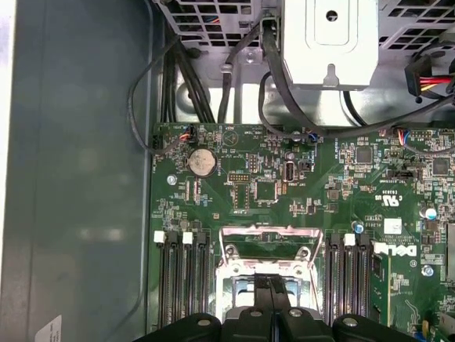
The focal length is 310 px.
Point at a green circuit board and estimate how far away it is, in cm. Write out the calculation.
Pixel: (239, 177)
Endpoints: (151, 225), (446, 236)
Size in pixels = √((446 − 151)² + (236 − 225)²) = 295 px
Physical size ≈ 22.5 cm
Distance from the camera = focal length × physical size / size in pixels = 310 × 22.5 / 295 = 23.6 cm
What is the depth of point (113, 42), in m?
0.18
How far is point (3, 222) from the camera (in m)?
0.10
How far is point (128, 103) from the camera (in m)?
0.20
